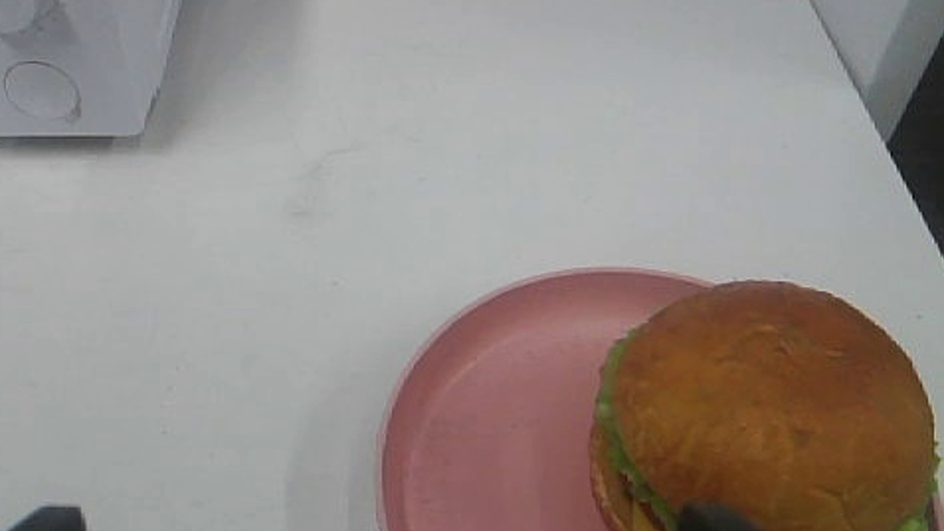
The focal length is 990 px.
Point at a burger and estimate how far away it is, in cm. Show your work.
Location: (758, 399)
Endpoints: (591, 449), (932, 419)
Size in the image = sqrt((932 - 591)^2 + (449 - 419)^2) = 342 px
True size: about 10.8 cm
Depth = focal length * true size / size in the image = 990 * 10.8 / 342 = 31.3 cm
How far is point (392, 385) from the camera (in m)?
0.431
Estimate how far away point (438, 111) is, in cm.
55.1
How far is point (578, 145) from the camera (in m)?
0.532
